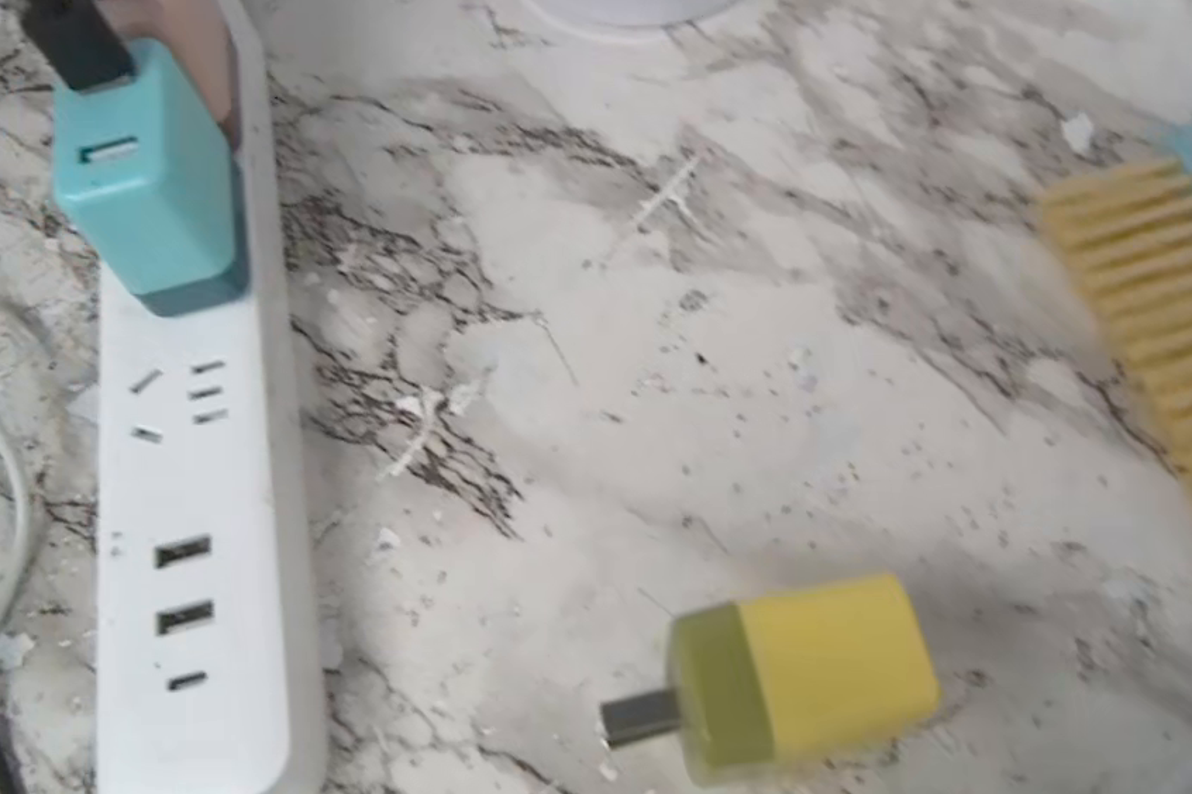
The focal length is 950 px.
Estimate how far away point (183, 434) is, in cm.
22.0
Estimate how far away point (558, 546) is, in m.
0.23
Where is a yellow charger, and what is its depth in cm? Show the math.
Pixel: (803, 670)
Edges: (602, 717), (928, 652)
Apparent span = sqrt((928 - 602)**2 + (717 - 652)**2) = 332 px
True span ~ 6.3 cm
Distance = focal length * true span / apparent span = 950 * 6.3 / 332 = 18.0 cm
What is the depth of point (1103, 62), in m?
0.27
